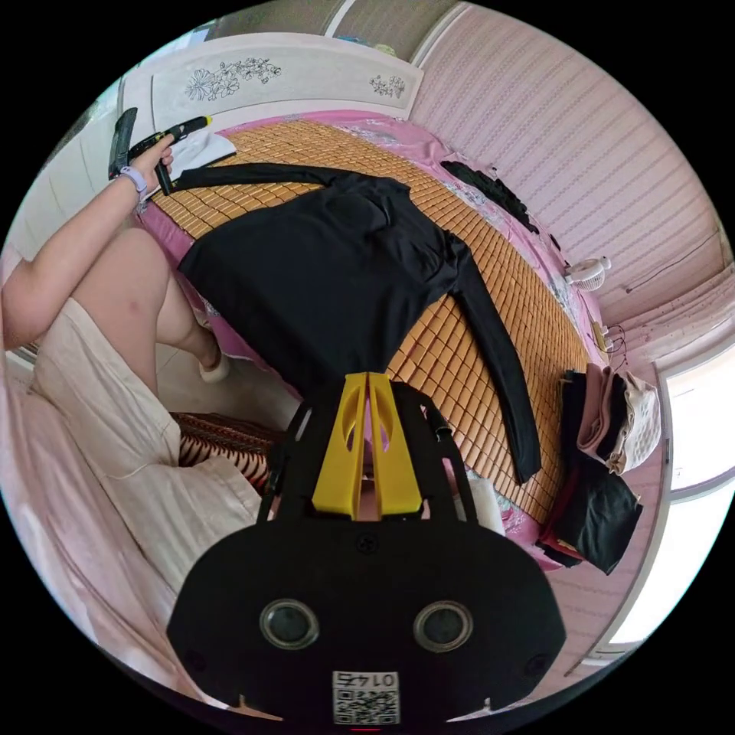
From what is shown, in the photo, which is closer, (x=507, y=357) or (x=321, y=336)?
(x=321, y=336)

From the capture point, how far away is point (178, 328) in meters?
0.426

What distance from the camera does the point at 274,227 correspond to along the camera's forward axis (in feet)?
1.170

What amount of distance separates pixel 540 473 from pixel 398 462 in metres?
0.666

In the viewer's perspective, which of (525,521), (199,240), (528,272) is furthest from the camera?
(528,272)

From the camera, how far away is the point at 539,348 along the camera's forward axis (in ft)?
1.863

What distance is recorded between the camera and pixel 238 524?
186 mm

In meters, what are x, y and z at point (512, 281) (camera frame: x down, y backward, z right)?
(-0.332, -0.615, 0.522)

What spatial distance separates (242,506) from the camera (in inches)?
8.14

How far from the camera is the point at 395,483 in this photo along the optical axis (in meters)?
0.064

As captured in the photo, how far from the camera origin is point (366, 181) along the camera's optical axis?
472 mm

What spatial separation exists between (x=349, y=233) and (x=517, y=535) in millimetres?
870

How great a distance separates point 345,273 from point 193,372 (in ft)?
2.682

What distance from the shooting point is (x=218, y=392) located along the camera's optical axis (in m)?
0.777

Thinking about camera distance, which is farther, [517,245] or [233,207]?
[517,245]

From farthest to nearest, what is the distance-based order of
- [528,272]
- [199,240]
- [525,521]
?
[528,272] > [525,521] > [199,240]

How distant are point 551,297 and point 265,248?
1.125 meters

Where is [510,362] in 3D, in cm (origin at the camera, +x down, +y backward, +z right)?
(-3.3, -47.8, 37.2)

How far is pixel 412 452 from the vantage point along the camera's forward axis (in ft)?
0.243

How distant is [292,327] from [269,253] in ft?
0.527

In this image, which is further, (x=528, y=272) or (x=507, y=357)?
(x=528, y=272)

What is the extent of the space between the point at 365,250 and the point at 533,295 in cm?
69.9

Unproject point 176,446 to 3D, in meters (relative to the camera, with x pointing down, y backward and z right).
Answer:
(0.103, -0.229, -0.272)
